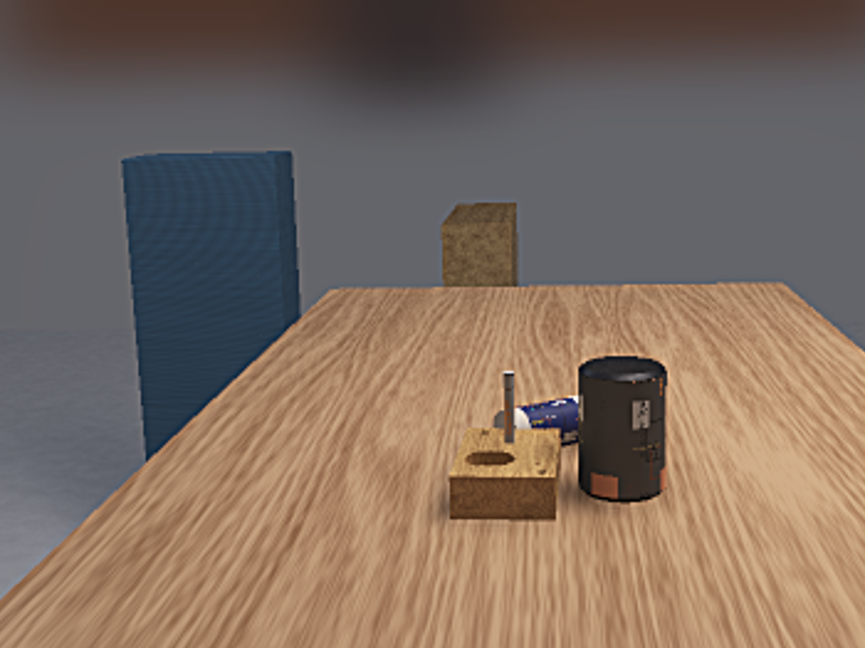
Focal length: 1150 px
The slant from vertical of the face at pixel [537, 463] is 90 degrees.
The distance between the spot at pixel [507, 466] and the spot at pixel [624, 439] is 3.9 inches.
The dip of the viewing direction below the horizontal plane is 12 degrees.
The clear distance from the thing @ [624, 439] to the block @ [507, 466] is 0.7 inches.
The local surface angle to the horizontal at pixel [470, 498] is 90 degrees.
